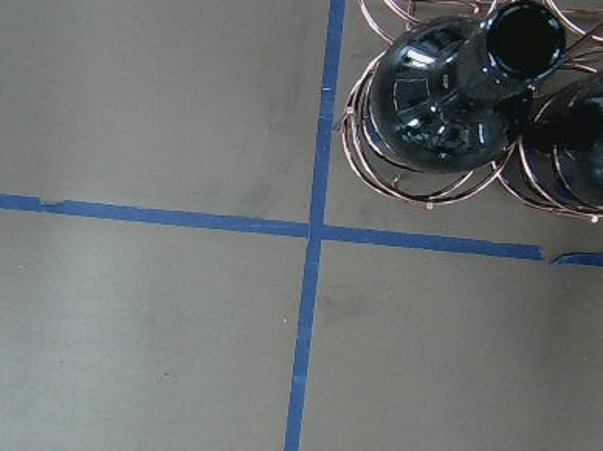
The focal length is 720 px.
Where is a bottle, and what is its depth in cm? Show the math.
Position in the image: (459, 129)
Edge pixels: (454, 17), (486, 162)
Apparent size = sqrt((486 - 454)^2 + (162 - 17)^2) = 148 px
True size: about 6.6 cm
Depth = focal length * true size / apparent size = 720 * 6.6 / 148 = 32.1 cm
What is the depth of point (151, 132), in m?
0.486
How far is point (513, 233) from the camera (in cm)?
48.3
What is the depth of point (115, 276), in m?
0.495
